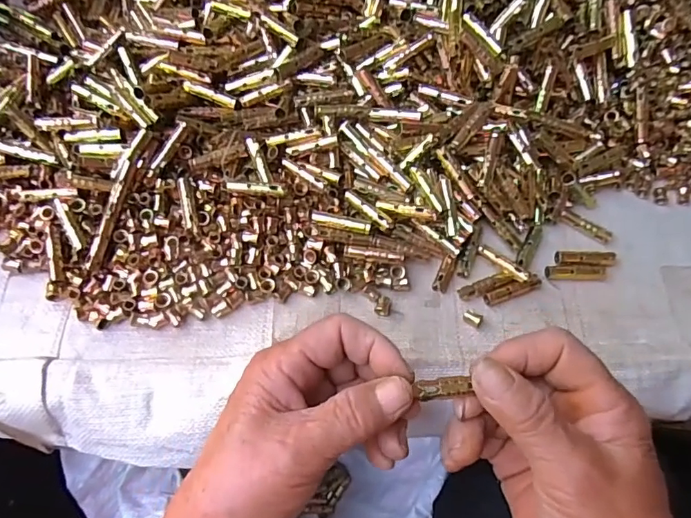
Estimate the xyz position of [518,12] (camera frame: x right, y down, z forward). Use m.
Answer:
(0.122, -0.174, 0.345)

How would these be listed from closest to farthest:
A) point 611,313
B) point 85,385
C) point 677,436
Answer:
point 85,385 → point 611,313 → point 677,436

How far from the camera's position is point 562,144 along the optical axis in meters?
0.345

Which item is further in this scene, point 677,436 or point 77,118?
point 677,436

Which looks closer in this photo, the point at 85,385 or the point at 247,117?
the point at 85,385

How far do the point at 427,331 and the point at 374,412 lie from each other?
0.376ft

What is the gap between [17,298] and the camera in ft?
1.031

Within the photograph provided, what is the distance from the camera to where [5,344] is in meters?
0.302

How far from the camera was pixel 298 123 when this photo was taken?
0.357 meters

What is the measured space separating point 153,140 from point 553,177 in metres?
0.282

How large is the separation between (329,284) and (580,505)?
0.183m

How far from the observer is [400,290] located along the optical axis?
1.068ft

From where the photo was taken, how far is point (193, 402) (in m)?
0.293

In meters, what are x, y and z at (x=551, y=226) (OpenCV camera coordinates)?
(0.145, -0.023, 0.344)

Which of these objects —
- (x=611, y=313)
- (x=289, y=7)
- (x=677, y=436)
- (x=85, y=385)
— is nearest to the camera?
(x=85, y=385)

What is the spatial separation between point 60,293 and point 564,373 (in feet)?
0.964

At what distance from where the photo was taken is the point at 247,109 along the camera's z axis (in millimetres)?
354

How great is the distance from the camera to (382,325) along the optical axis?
1.040ft

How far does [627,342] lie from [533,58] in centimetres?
20.8

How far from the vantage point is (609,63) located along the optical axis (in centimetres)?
35.0

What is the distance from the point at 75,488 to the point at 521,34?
45.2cm

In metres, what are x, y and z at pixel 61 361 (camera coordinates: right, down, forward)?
(-0.170, 0.061, 0.293)

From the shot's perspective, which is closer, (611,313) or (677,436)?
(611,313)
